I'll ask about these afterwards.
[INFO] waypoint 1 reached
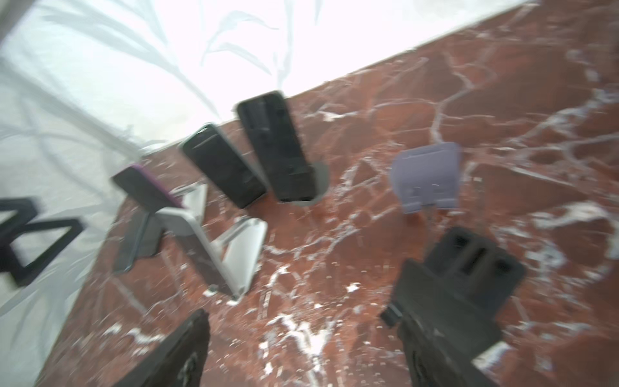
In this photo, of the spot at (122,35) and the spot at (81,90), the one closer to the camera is the spot at (122,35).
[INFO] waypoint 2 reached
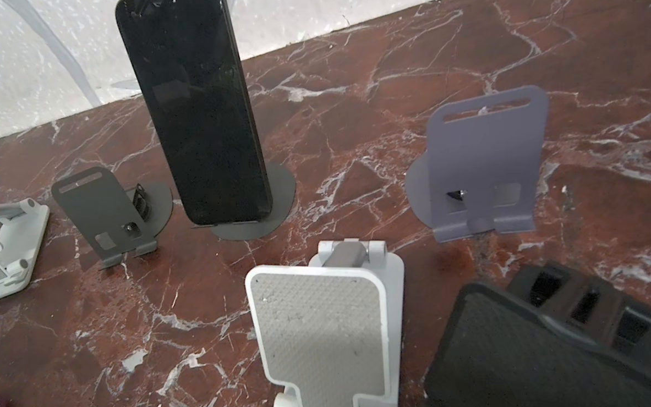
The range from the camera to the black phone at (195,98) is nine inches.
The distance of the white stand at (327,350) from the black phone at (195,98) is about seven inches.
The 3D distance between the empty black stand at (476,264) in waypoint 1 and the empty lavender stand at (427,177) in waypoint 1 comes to four inches.
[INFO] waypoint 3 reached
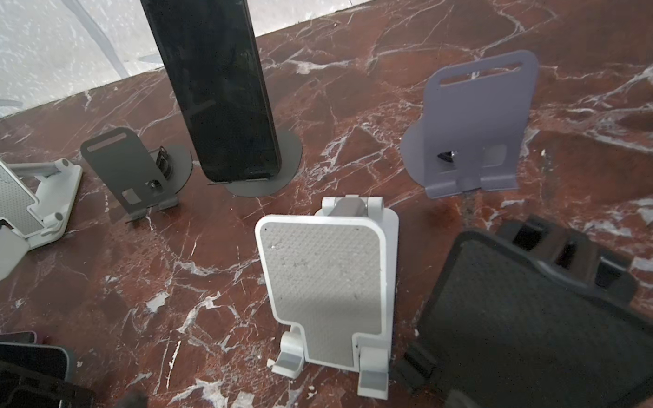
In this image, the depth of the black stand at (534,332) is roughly five inches.
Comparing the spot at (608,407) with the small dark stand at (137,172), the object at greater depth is the small dark stand at (137,172).
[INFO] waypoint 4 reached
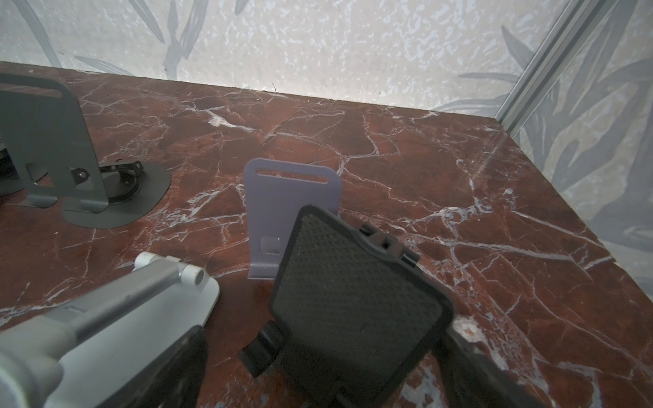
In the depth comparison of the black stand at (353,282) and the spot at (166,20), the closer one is the black stand at (353,282).
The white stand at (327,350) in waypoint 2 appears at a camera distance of seven inches.
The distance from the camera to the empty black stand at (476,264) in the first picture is seven inches.
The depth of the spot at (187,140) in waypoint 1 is thirteen inches.
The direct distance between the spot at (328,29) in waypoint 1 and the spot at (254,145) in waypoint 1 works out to twelve inches.
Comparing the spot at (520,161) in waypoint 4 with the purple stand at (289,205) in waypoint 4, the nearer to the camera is the purple stand at (289,205) in waypoint 4.
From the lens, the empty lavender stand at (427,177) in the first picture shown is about nine inches away.
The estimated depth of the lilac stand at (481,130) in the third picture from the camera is eight inches.
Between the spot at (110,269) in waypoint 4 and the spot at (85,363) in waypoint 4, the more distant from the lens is the spot at (110,269) in waypoint 4.
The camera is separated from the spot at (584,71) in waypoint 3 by eleven inches.
